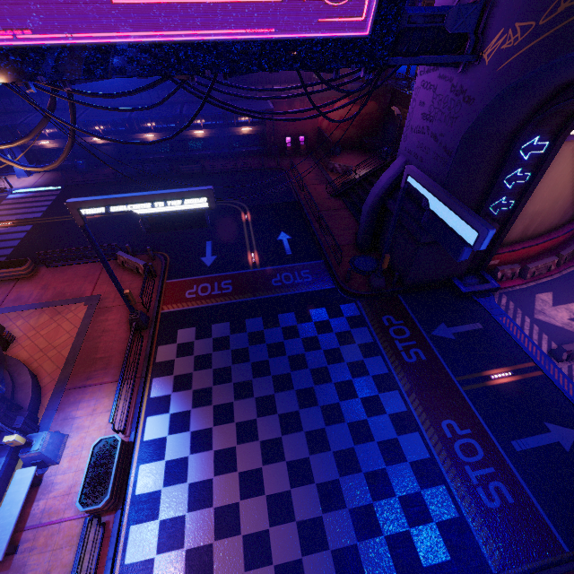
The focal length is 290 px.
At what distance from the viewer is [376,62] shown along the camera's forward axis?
1011 centimetres

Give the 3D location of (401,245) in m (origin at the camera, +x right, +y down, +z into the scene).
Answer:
(6.79, -2.47, 17.03)

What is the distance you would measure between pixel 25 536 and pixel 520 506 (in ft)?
54.5

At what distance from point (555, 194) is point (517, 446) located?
14156 mm

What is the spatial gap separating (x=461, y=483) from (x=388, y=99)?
35510mm

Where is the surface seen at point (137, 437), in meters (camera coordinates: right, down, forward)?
(-6.06, 6.10, 11.66)

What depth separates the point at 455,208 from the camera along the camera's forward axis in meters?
10.1

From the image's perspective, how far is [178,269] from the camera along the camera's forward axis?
1916cm

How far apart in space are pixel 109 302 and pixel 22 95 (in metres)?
10.5

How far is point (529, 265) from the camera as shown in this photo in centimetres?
1748

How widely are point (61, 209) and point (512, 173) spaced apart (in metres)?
32.6

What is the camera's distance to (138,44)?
27.9 ft

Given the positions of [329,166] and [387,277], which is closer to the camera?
[387,277]

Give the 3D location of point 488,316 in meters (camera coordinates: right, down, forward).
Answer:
(11.23, 1.62, 16.00)

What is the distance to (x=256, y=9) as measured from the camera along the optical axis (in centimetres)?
830

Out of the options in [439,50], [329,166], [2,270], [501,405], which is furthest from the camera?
[329,166]

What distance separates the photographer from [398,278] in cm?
1788

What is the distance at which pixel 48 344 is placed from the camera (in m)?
14.7

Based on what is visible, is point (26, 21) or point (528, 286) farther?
point (528, 286)

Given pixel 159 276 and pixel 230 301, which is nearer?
pixel 230 301

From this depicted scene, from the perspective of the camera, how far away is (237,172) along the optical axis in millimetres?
30375

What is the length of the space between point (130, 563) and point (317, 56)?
57.2ft

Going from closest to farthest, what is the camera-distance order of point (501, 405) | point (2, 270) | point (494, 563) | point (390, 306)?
1. point (494, 563)
2. point (501, 405)
3. point (390, 306)
4. point (2, 270)
